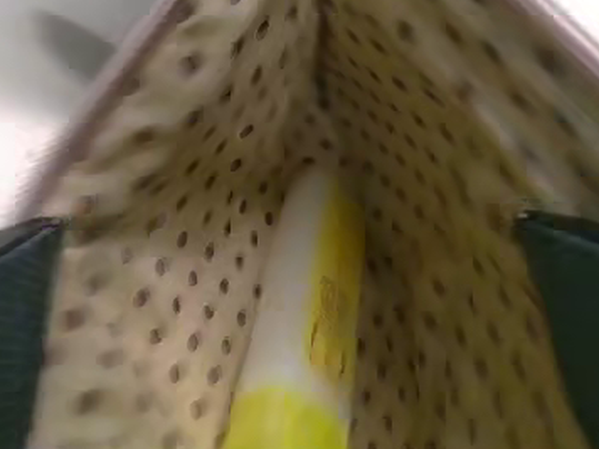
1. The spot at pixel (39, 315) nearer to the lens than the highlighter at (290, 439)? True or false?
True
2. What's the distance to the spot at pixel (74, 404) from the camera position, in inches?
4 inches
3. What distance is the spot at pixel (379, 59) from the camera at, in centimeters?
12 centimeters
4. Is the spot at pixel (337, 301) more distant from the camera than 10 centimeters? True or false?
True
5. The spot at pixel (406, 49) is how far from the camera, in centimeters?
11 centimeters
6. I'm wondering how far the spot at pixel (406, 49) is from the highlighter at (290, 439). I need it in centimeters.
7 centimeters
